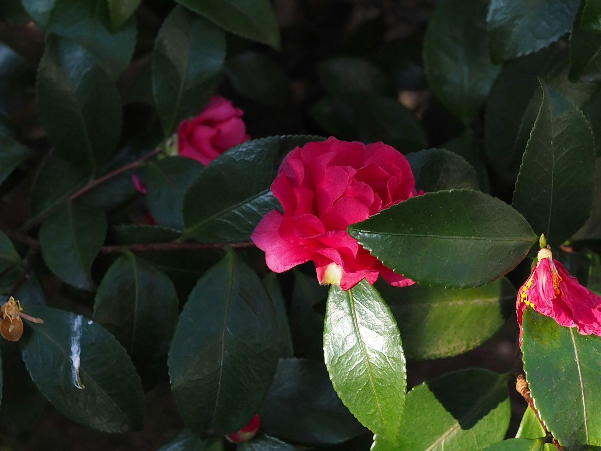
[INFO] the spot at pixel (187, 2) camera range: 0.697 metres.
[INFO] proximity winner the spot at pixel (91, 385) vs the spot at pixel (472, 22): The spot at pixel (91, 385).
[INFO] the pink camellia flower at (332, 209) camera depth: 0.543 metres.
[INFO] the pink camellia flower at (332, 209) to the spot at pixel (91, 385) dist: 0.137 metres.
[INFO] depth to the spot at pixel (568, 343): 0.554 metres.
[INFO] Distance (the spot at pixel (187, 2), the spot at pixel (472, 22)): 0.145 metres.
